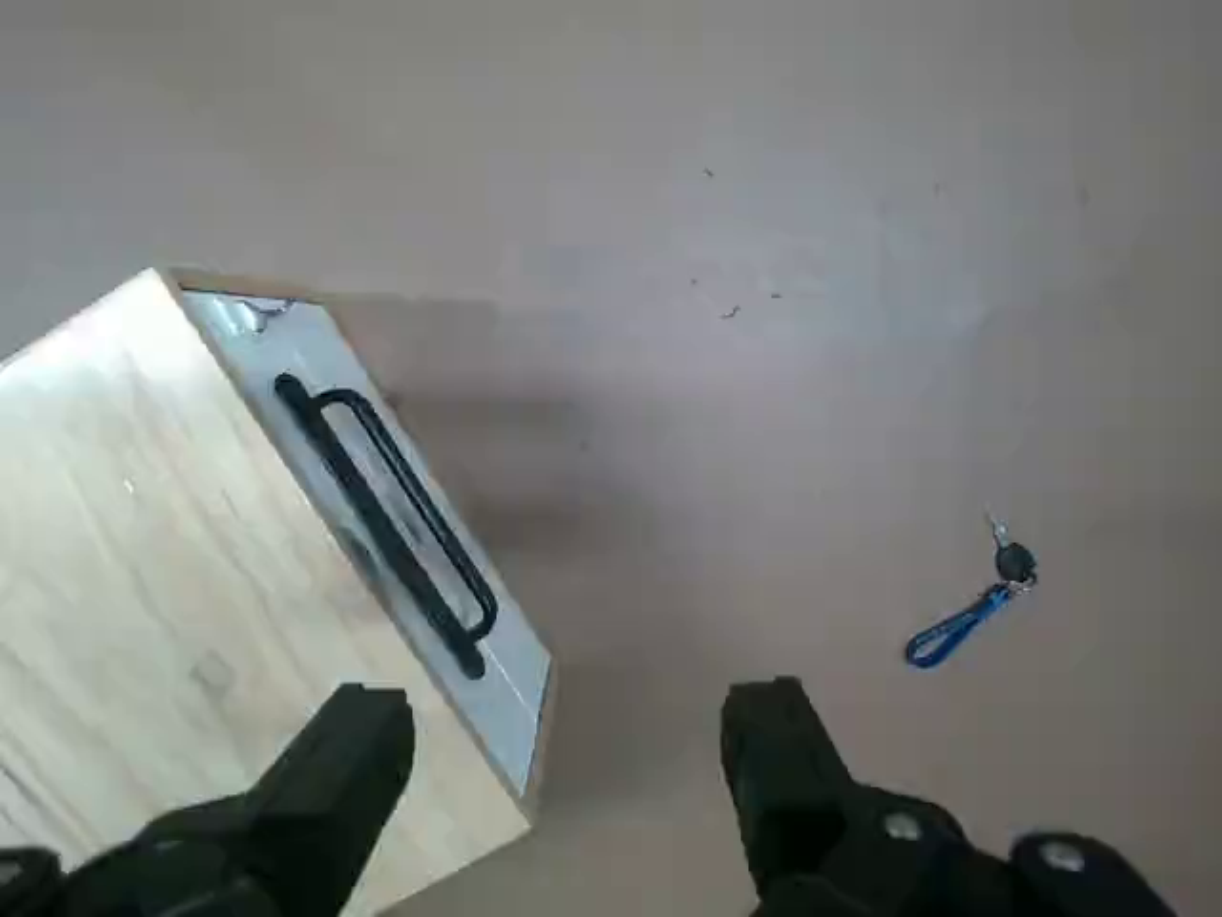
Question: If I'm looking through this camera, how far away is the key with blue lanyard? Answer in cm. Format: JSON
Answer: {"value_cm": 58.9}

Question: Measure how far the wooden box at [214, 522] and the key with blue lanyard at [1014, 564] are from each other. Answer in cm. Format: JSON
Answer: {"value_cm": 56.8}

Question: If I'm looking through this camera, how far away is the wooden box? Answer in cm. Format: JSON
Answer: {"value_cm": 36.5}

